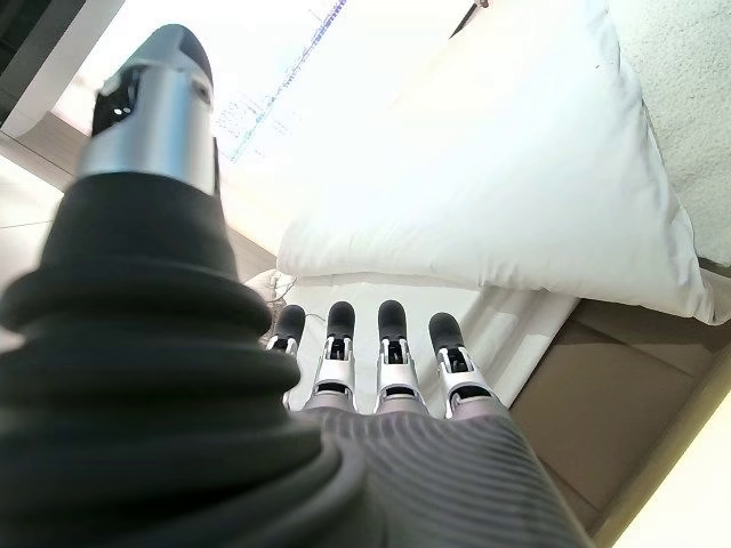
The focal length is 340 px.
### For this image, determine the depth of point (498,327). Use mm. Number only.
558

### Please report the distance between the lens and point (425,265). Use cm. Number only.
61.9

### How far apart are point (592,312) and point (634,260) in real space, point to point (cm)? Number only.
15.8

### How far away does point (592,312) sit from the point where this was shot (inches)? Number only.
21.1

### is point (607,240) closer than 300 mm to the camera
No

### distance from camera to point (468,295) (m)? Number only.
0.566

